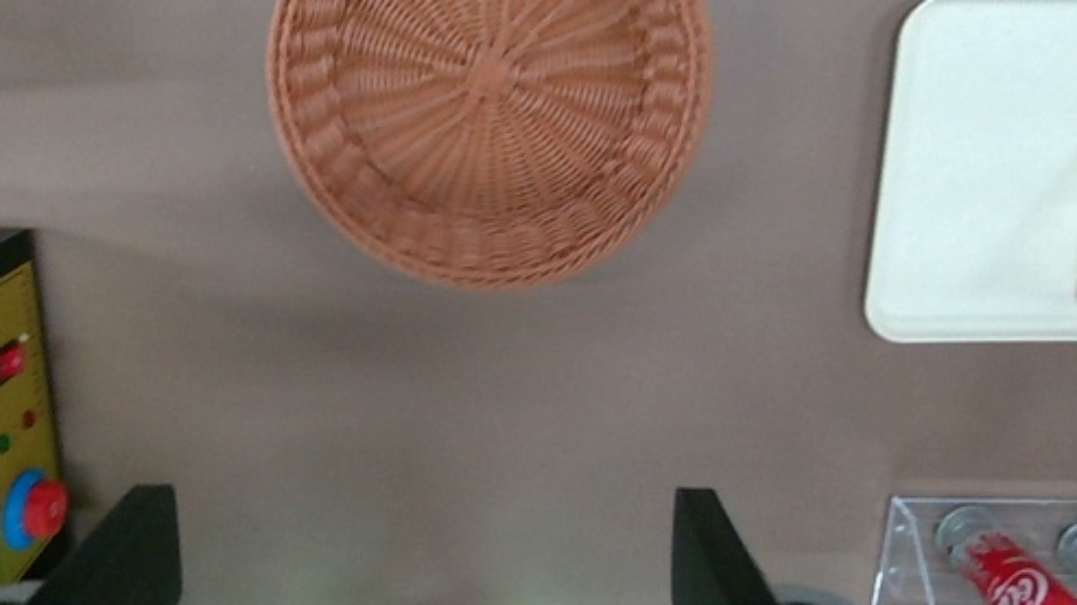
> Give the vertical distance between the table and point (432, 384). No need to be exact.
around 0 in
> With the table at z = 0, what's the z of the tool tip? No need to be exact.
around 19 in
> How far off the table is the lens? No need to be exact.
around 24 in
